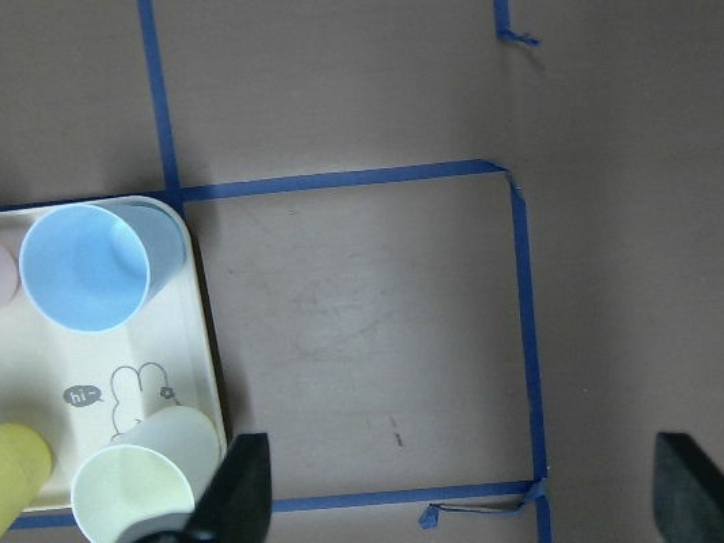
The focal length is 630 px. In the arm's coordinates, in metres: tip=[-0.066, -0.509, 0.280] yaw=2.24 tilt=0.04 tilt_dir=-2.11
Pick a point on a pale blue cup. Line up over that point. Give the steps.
Pale blue cup: at (97, 261)
Going straight down, the gripper lands at: (445, 269)
Error right in the picture ≈ -0.238 m
Error up in the picture ≈ 0.011 m
Picture right, in the arm's axes = (cos(yaw), sin(yaw)) = (cos(2.24), sin(2.24)) = (-0.620, 0.784)
Picture up, in the arm's axes = (-sin(yaw), cos(yaw)) = (-0.784, -0.620)
Move = error right × picture right + error up × picture up = -0.238 × (-0.620, 0.784) + 0.011 × (-0.784, -0.620) = (0.139, -0.193) m
Target = tip + move = (-0.066, -0.509) + (0.139, -0.193) = (0.073, -0.702) m
Length of the move = √(0.139² + (-0.193)²) = 0.238 m
Lined up to begin with (within 0.02 m)? 0.238 ≥ 0.02, so no
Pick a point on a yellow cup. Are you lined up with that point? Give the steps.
Yellow cup: at (15, 455)
Going straight down, the gripper lands at: (445, 269)
Error right in the picture ≈ -0.299 m
Error up in the picture ≈ -0.122 m
Picture right, in the arm's axes = (cos(yaw), sin(yaw)) = (cos(2.24), sin(2.24)) = (-0.620, 0.784)
Picture up, in the arm's axes = (-sin(yaw), cos(yaw)) = (-0.784, -0.620)
Move = error right × picture right + error up × picture up = -0.299 × (-0.620, 0.784) + (-0.122) × (-0.784, -0.620) = (0.281, -0.159) m
Target = tip + move = (-0.066, -0.509) + (0.281, -0.159) = (0.215, -0.668) m
Length of the move = √(0.281² + (-0.159)²) = 0.323 m
Lined up (within 0.02 m)? 0.323 ≥ 0.02, so no
